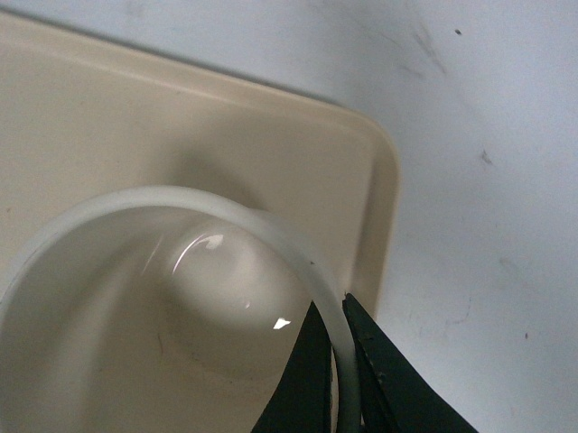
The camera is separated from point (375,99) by 20.2 cm.
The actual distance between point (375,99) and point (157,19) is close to 12.4 cm.
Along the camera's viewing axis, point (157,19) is 18.7 cm out.
